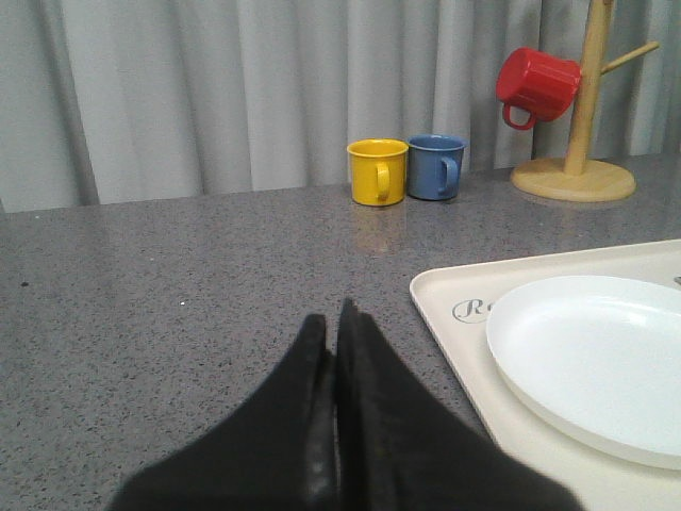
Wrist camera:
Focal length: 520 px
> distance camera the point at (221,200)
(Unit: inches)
27.3 in
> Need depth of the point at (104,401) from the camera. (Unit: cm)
34.7 cm
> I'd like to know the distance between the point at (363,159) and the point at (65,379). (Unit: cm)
39.1 cm
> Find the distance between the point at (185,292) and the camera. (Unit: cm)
47.5 cm
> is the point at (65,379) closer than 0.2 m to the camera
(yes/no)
No
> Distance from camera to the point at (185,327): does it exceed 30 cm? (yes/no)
Yes
